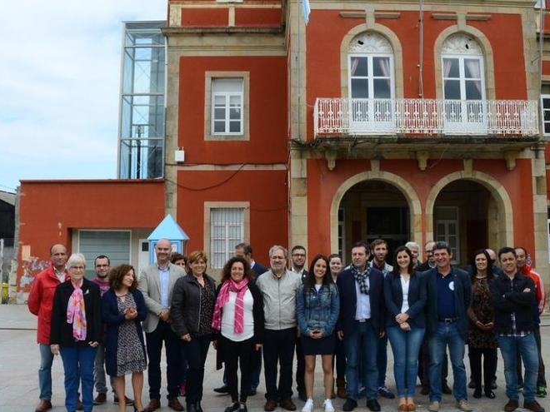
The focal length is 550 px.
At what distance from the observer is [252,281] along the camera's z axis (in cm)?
637

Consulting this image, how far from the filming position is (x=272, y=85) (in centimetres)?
1839

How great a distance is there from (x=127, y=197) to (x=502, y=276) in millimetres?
14313

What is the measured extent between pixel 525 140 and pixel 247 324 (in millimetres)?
10751

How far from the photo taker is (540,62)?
1479cm

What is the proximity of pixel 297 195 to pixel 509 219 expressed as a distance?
5.81 metres

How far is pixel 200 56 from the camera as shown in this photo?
61.2ft

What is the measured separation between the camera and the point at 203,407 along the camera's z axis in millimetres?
6528

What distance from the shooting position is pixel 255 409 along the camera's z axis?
640 centimetres

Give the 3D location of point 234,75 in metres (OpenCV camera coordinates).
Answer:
(-1.33, -4.35, 18.55)

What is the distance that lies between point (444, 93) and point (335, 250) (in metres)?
5.37

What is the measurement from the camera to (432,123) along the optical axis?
14341 mm

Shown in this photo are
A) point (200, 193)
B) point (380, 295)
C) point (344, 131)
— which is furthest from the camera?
point (200, 193)

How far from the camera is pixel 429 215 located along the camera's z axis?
48.3 feet

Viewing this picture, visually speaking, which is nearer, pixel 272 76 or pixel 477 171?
pixel 477 171

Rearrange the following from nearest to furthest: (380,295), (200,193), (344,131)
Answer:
(380,295) → (344,131) → (200,193)

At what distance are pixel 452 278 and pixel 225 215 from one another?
1271 centimetres

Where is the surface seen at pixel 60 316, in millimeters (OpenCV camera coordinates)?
(-2280, 1181, 6071)

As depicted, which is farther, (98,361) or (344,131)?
(344,131)

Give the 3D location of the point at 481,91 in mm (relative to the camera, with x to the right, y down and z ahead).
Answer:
(5788, -3208, 15235)

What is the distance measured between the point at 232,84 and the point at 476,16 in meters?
7.95

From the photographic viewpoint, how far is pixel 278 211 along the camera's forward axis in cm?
1809

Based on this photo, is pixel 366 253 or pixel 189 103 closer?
pixel 366 253
